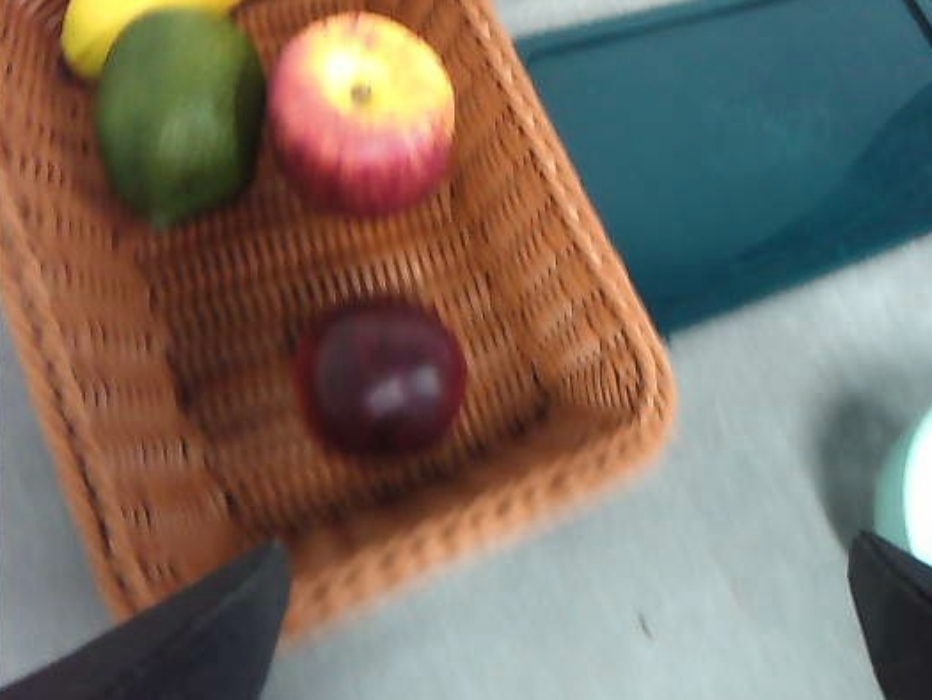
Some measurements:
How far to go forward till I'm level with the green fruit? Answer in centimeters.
19.4 cm
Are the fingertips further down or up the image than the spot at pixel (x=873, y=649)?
up
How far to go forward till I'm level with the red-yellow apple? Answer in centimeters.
19.5 cm
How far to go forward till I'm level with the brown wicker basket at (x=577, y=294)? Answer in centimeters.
19.9 cm
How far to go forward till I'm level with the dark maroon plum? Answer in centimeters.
14.5 cm
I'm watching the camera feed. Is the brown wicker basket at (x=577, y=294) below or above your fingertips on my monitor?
above
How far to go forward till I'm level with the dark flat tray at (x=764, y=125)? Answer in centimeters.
33.2 cm
